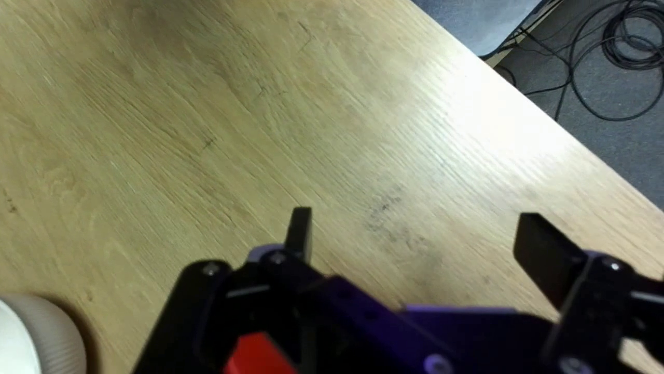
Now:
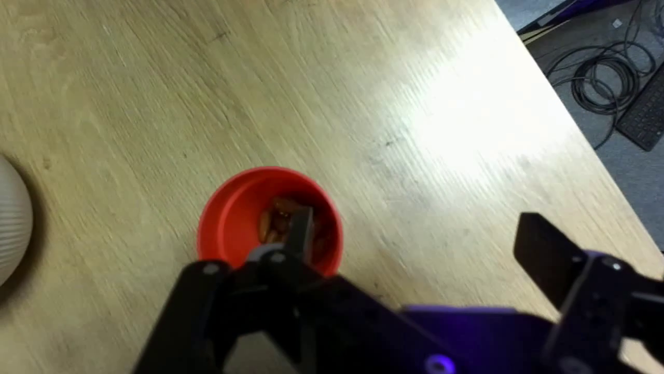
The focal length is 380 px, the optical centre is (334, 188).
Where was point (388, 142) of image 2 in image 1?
[384, 205]
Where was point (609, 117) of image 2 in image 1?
[656, 70]
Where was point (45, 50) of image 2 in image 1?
[70, 195]
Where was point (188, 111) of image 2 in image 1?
[195, 220]
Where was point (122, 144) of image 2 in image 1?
[147, 264]
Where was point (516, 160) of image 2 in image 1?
[521, 193]
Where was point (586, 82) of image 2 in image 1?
[618, 41]
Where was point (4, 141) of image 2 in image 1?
[54, 283]
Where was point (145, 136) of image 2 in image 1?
[164, 252]
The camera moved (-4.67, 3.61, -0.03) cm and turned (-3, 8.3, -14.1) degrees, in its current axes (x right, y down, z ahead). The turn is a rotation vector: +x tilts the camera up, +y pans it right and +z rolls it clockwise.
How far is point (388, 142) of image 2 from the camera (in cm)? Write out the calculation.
Same point in image 1: (384, 205)
Lens distortion: small
Corrected for the turn = (384, 205) rotated by (3, -8.3, 14.1) degrees = (326, 190)
Shift in x = 326 − 388 = -62 px
Pixels from centre = 326 − 334 = -8 px
Depth = (focal length × move right − pixels from centre × move ahead) / shift = (380 × (-4.67) − (-8) × (-0.03)) / (-62) = (-1774.6 − 0.24) / (-62) = -1774.84 / (-62) = 28.6 cm
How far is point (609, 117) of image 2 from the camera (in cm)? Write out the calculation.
Same point in image 1: (656, 70)
Lens distortion: small
Corrected for the turn = (656, 70) rotated by (3, -8.3, 14.1) degrees = (593, 130)
Shift in x = 593 − 609 = -16 px
Pixels from centre = 593 − 334 = 259 px
Depth = (focal length × move right − pixels from centre × move ahead) / shift = (380 × (-4.67) − 259 × (-0.03)) / (-16) = (-1774.6 − (-7.77)) / (-16) = -1766.83 / (-16) = 110.4 cm
